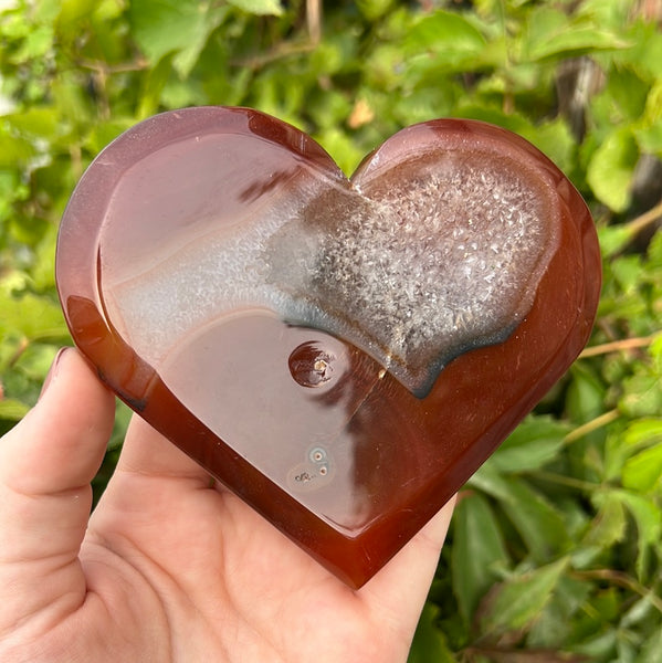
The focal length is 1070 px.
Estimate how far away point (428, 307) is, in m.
0.40
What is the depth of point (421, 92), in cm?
54.1
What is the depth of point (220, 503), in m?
0.46
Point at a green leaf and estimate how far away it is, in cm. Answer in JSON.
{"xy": [474, 551], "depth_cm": 50.8}
